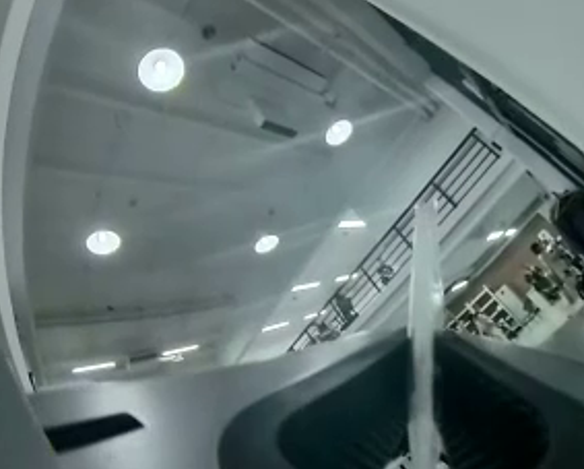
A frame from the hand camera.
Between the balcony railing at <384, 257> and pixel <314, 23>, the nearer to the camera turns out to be pixel <314, 23>.
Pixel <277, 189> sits 6.34m from the camera.
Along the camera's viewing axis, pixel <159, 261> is 6.63m out.
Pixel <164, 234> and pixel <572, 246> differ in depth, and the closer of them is pixel <572, 246>.
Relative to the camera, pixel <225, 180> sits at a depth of 5.76m.
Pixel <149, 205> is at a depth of 5.57m.
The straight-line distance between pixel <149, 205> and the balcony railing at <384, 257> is 4.54m.
